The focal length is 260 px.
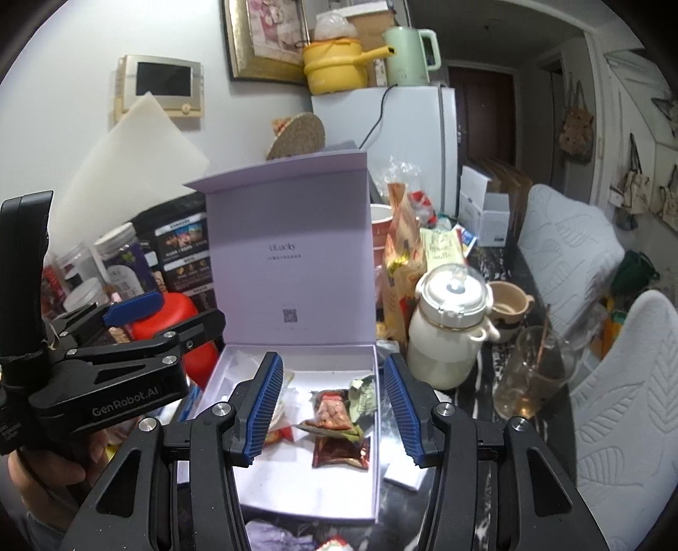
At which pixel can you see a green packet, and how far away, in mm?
(362, 394), 261 mm

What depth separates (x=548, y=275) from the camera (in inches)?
18.02

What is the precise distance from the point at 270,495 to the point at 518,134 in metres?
3.93

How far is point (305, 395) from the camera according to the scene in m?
0.34

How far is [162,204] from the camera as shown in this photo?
0.998 feet

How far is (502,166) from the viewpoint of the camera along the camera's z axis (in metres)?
1.05

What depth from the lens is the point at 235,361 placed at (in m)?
0.35

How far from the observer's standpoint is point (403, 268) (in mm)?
286

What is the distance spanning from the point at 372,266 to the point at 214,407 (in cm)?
26.2

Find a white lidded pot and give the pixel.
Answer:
(449,326)

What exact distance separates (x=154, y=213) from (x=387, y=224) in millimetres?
347

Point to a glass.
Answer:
(530, 373)

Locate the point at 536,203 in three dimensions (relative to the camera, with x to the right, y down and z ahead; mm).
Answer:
(566, -240, 537)

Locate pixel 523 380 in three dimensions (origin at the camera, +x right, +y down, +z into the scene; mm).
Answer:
(210, 101, 218)

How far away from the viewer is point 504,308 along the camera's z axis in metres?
0.36

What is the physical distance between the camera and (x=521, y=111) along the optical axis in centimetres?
209.1

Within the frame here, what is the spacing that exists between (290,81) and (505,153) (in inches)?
130.57

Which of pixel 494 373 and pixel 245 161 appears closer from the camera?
pixel 494 373

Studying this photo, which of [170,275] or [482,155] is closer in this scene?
[170,275]

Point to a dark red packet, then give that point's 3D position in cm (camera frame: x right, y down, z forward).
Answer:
[341,452], at (1.0, 18.7, 25.8)

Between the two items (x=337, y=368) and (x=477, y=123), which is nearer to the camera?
(x=337, y=368)
